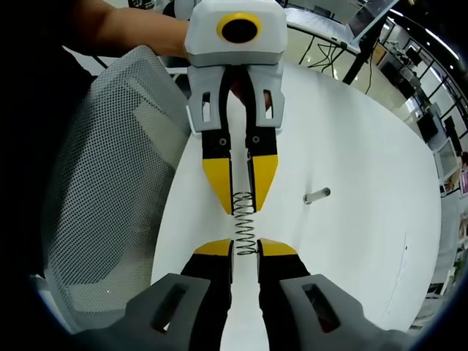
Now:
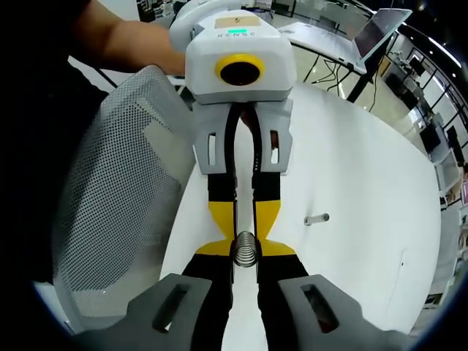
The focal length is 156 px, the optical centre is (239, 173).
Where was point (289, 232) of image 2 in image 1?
[288, 212]
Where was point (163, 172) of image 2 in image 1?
[154, 155]
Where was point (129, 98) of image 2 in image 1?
[119, 78]
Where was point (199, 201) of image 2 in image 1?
[192, 182]
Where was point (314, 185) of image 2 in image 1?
[311, 163]
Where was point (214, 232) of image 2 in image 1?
[208, 213]
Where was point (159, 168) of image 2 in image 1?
[150, 150]
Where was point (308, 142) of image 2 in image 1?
[303, 121]
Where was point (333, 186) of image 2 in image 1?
[332, 164]
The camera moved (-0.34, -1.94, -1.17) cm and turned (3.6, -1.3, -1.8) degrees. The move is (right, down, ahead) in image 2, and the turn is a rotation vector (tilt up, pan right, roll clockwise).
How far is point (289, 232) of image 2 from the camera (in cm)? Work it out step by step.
In image 1: (288, 212)
Lens distortion: too large to triangulate
Depth by eye ≈ 22.8 cm
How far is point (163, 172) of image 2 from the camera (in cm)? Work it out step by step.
In image 1: (154, 155)
Lens distortion: too large to triangulate
Depth by eye ≈ 24.6 cm
